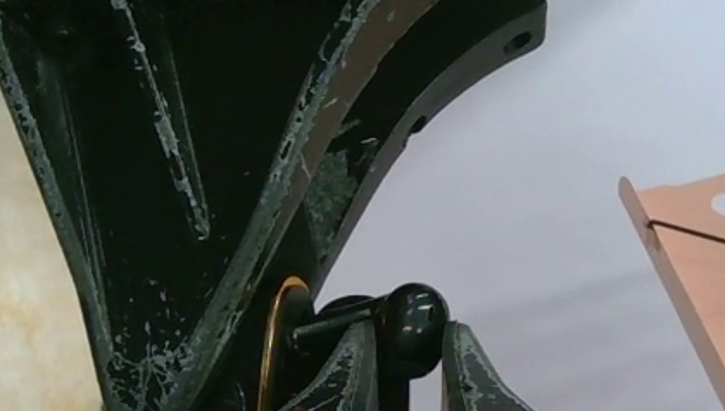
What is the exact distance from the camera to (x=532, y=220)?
70.8cm

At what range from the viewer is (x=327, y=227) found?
16.3 cm

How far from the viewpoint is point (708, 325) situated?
377 mm

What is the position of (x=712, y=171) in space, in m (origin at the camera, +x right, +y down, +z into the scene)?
(0.327, -0.032, 0.671)

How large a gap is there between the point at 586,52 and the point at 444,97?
625 millimetres

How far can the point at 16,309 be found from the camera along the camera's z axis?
1.779ft

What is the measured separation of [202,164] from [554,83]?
0.66 meters

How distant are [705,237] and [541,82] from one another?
14.21 inches

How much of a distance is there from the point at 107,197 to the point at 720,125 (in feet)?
2.21

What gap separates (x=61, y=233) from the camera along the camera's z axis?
0.442 feet

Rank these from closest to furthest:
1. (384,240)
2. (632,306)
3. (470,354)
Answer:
(470,354), (632,306), (384,240)

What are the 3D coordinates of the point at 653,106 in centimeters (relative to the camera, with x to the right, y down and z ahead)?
(28.5, -9.7, 71.0)

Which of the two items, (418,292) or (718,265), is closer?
(418,292)

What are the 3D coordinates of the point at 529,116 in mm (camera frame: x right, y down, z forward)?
(169, -89, 744)

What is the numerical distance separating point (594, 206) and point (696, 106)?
140 millimetres

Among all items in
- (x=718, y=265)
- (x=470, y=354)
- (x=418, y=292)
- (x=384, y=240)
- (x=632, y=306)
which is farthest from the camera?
(x=384, y=240)

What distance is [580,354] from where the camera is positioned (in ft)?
2.14

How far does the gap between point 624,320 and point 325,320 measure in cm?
56.7

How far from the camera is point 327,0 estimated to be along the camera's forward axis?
13.7cm

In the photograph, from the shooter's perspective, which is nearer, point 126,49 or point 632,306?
point 126,49

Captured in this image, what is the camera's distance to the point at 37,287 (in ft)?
1.86

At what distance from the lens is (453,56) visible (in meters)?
0.17

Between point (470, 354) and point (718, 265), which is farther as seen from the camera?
point (718, 265)
